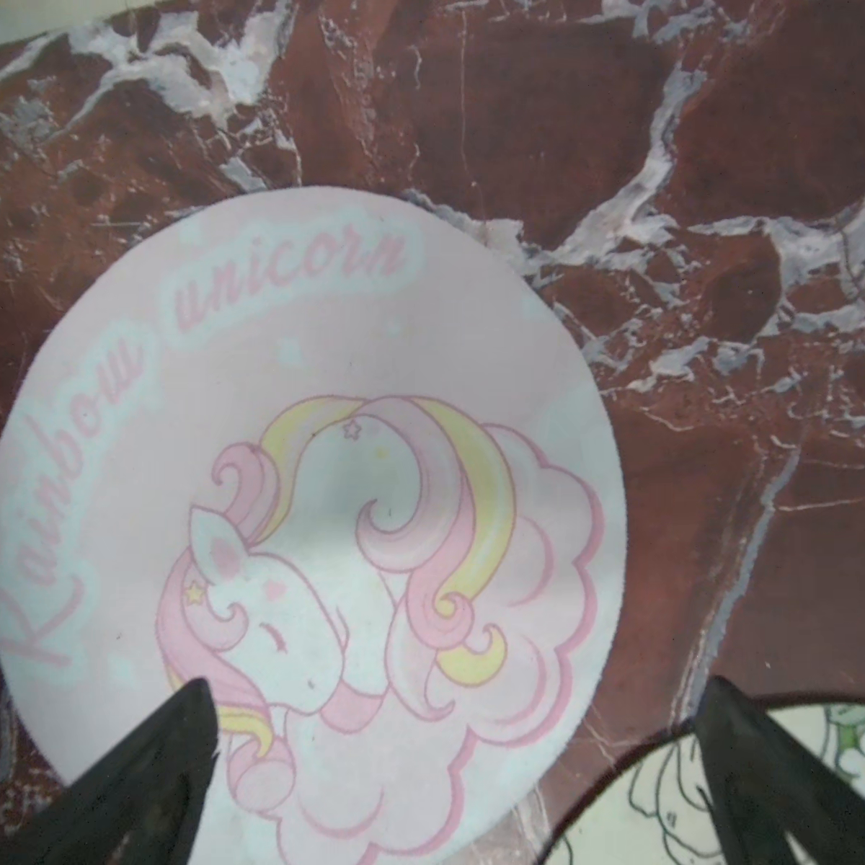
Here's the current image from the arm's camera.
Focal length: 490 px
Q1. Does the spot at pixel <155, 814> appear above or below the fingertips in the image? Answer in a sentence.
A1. The spot at pixel <155, 814> appears below the fingertips in the image.

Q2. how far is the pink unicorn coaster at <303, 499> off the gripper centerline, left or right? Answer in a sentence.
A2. To be in line with the pink unicorn coaster at <303, 499>, the fingertips should slide 4.3cm left.

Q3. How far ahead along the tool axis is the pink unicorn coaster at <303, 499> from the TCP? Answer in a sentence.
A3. Moving straight along its axis, the tool tip reaches the level of the pink unicorn coaster at <303, 499> after 5.1cm.

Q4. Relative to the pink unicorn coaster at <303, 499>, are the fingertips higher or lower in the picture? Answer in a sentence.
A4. The fingertips are lower in the picture.

